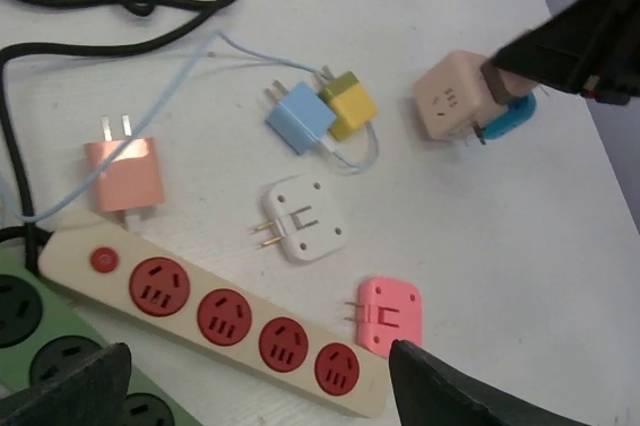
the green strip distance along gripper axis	3.9 centimetres
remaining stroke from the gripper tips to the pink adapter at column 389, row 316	13.1 centimetres
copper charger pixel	column 126, row 175
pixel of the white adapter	column 301, row 218
